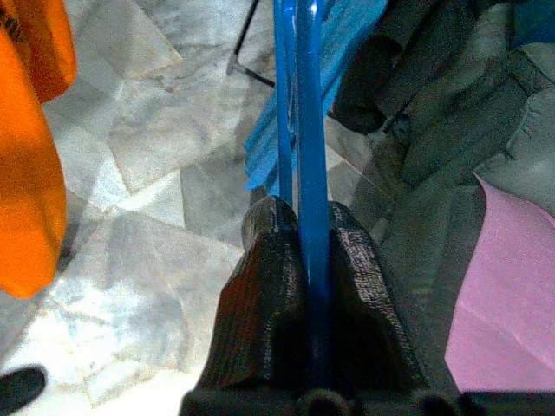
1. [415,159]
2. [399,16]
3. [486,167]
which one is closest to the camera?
[399,16]

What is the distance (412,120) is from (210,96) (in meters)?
0.66

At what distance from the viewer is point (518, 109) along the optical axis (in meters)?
0.71

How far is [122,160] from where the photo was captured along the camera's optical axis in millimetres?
845

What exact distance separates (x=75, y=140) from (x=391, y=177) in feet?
2.97

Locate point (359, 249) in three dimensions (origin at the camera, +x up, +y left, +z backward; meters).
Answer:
(-0.008, -0.016, -0.068)

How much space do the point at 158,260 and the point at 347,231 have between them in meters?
0.78

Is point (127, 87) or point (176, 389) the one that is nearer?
point (176, 389)

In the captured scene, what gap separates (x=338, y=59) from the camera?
0.45 metres

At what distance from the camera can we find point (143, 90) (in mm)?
937

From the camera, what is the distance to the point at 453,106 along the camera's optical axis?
96.2 centimetres

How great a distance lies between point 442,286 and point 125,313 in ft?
2.01

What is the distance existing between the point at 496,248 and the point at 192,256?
24.04 inches

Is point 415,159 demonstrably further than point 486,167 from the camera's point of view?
Yes

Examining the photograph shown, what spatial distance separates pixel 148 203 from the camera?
0.83 metres

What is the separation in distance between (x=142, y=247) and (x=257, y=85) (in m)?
0.60

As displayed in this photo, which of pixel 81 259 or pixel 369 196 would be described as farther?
pixel 369 196

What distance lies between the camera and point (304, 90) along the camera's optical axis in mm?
83

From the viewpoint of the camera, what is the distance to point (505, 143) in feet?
2.12

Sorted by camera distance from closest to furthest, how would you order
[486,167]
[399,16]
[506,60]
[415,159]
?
1. [399,16]
2. [486,167]
3. [506,60]
4. [415,159]

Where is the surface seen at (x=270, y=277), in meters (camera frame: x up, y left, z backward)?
(-0.012, 0.001, -0.061)

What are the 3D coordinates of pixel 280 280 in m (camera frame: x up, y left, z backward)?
(-0.013, -0.001, -0.061)

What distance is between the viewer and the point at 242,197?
92.4 centimetres
